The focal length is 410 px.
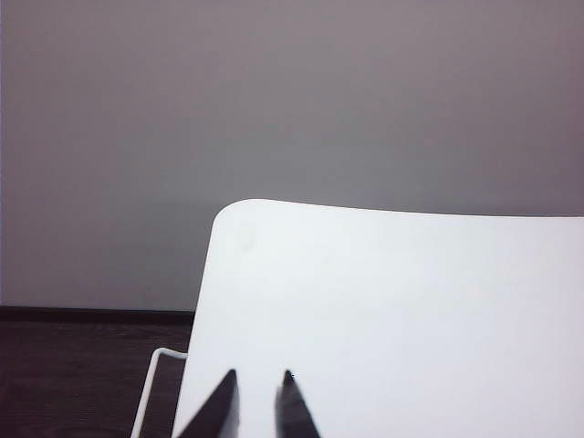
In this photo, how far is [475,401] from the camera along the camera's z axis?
0.30m

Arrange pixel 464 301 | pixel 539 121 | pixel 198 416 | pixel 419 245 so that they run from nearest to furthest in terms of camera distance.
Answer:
pixel 198 416, pixel 464 301, pixel 419 245, pixel 539 121

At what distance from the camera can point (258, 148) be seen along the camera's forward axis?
818 millimetres

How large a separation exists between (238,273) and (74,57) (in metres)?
0.57

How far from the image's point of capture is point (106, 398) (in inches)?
40.46

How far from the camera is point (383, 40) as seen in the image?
691 millimetres

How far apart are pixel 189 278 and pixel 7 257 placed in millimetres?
434

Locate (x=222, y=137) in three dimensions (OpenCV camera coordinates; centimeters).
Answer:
(-15.1, -16.1, 80.4)

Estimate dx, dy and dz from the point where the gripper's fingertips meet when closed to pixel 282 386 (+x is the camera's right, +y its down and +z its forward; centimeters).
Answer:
(-0.3, 8.3, 20.7)

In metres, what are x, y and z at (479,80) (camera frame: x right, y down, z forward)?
(0.315, -0.245, 0.731)

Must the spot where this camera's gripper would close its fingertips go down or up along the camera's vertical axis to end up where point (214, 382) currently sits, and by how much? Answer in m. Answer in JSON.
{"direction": "down", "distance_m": 0.081}

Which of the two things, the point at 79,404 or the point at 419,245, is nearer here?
the point at 419,245

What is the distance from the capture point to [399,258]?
1.380 feet

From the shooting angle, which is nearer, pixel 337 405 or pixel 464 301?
pixel 337 405

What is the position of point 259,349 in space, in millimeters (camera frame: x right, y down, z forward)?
(-32, 103, 330)

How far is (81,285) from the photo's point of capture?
107.8cm

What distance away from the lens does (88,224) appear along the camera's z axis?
37.23 inches

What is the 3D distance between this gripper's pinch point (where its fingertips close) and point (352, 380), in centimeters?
24.1

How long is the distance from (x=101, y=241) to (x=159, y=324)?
1.085ft

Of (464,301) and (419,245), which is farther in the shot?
(419,245)

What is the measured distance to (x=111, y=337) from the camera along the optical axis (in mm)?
1158

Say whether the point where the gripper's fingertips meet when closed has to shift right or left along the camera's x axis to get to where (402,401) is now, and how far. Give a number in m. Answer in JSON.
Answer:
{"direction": "right", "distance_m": 0.084}

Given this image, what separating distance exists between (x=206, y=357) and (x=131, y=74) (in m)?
0.59

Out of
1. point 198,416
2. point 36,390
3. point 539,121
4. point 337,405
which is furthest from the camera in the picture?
point 36,390

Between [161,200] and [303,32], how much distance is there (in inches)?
18.07

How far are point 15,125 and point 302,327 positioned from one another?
755mm

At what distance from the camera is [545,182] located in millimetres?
863
